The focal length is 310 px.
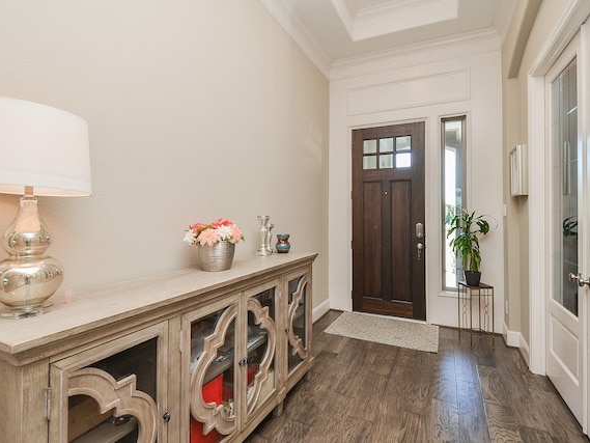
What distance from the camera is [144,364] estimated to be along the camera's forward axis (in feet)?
3.58

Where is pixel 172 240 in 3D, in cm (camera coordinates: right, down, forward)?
(-68, 10, 172)

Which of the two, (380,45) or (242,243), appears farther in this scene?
(380,45)

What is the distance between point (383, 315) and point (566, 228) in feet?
7.06

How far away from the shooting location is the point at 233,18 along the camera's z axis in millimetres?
2205

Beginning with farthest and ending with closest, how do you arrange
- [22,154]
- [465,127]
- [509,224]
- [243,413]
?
[465,127]
[509,224]
[243,413]
[22,154]

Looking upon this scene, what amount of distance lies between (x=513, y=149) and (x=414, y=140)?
103 cm

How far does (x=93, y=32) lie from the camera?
1342mm

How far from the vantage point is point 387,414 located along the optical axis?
1908 millimetres

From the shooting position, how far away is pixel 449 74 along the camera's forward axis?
3366 millimetres

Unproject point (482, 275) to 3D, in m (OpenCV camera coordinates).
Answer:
(1.98, 0.57, 3.25)

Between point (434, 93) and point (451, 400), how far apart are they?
2.99 m

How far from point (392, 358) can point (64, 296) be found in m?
2.42

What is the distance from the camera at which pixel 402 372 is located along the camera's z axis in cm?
240

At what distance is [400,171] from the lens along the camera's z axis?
3597mm

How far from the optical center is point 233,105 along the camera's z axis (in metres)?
2.22

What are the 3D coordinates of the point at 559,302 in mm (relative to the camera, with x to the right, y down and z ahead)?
(1767, 540, 2059)

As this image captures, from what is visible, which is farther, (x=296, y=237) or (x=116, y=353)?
(x=296, y=237)

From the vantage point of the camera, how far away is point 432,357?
2650 millimetres

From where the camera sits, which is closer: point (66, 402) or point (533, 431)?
point (66, 402)

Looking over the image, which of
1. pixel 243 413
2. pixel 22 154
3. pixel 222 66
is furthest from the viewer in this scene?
pixel 222 66

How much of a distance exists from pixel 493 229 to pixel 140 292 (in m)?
3.33

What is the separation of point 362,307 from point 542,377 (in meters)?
1.83
